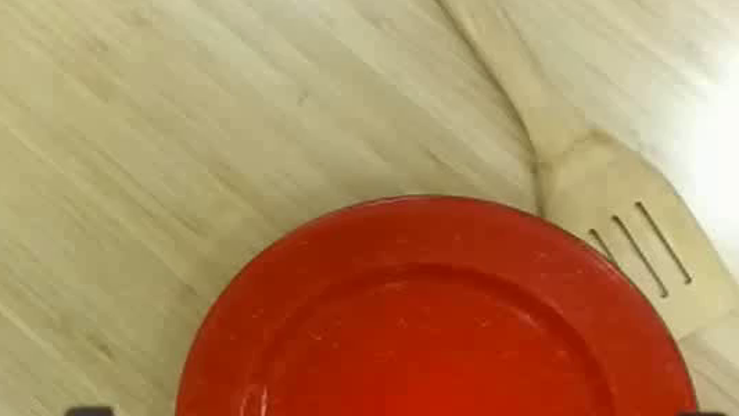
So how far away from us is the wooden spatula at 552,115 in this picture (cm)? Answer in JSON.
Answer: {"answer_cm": 51.9}
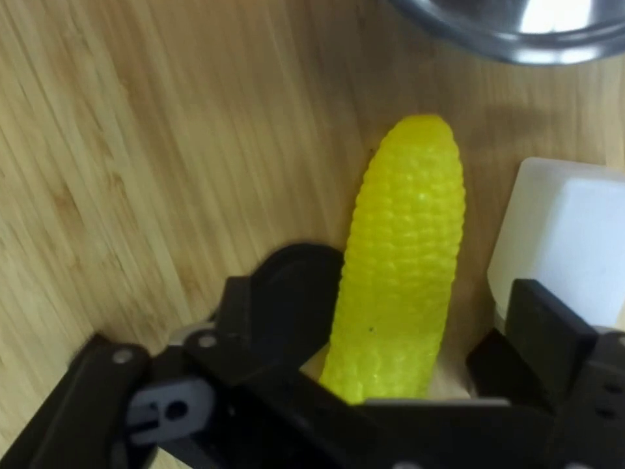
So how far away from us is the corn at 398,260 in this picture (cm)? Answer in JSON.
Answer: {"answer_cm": 17.3}
